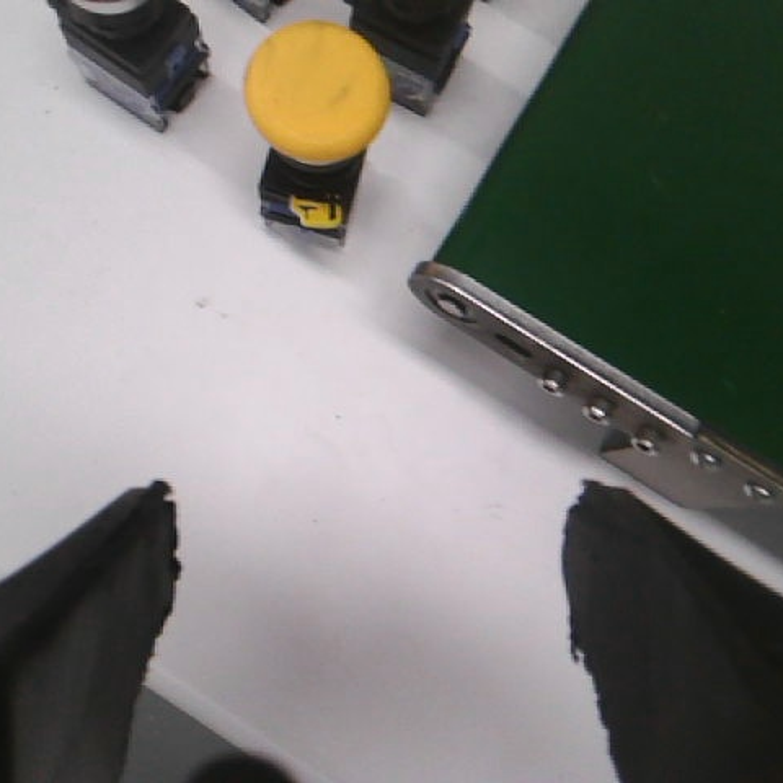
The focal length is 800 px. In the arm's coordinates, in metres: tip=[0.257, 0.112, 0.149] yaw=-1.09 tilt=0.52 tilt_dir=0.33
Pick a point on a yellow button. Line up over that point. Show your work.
Yellow button: at (315, 80)
Going straight down, the gripper lands at: (315, 529)
Gap right in the image: about -0.009 m
Gap up in the image: about 0.119 m
Image right, in the arm's axes = (cos(yaw), sin(yaw)) = (cos(-1.09), sin(-1.09)) = (0.462, -0.887)
Image up, in the arm's axes = (-sin(yaw), cos(yaw)) = (0.887, 0.462)
Move = gap right * image right + gap up * image up = -0.009 * (0.462, -0.887) + 0.119 * (0.887, 0.462) = (0.101, 0.063) m
Goal = tip + move = (0.257, 0.112) + (0.101, 0.063) = (0.358, 0.175) m
Length of the move = sqrt(0.101^2 + 0.063^2) = 0.119 m
Lined up to begin with (within 0.02 m)? 0.119 >= 0.02, so no
